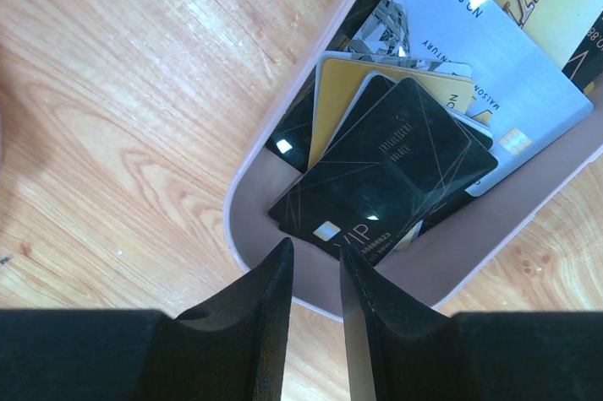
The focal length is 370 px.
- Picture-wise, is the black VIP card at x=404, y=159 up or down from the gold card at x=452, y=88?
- down
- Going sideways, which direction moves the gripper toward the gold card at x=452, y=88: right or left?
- right
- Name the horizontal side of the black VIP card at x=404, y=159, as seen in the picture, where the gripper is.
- left
